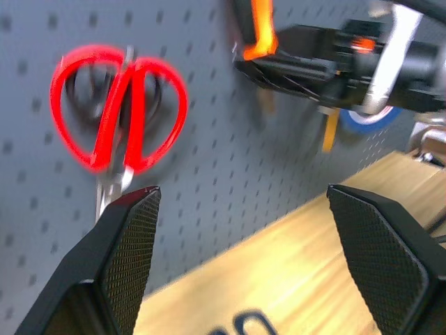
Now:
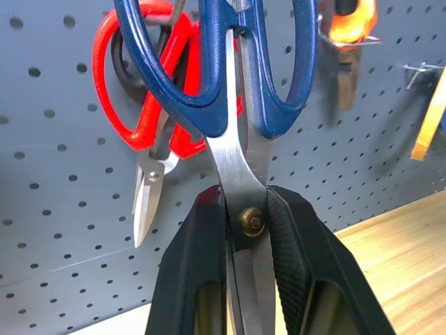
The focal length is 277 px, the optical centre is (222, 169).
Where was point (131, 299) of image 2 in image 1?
hidden
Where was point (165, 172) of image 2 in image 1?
[122, 187]
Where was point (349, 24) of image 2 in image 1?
[258, 52]
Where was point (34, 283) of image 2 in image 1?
out of view
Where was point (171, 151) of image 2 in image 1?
[126, 167]
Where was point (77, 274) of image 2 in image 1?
hidden
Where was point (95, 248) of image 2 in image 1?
hidden
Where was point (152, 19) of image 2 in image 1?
[102, 62]
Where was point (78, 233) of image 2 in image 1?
[42, 254]
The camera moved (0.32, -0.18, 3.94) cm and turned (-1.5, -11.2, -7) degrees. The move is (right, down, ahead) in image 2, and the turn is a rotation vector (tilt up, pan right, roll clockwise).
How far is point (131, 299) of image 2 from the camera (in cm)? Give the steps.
Match in image 1: hidden, so can't triangulate
Depth ≈ 28.6 cm
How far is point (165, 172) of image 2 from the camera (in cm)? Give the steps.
Match in image 1: (122, 187)
Lens distortion: small
Without the rotation = (122, 187) rotated by (1.5, 11.2, 7) degrees = (179, 171)
Parallax in x = 179 - 165 = 14 px
Pixels from centre = 179 - 222 = -43 px
Depth = (focal length · move right - pixels from centre · move ahead) / parallax = (277 · 0.32 - (-43) · 3.94) / 14 = (88.64 - (-169.42)) / 14 = 258.06 / 14 = 18.4 cm
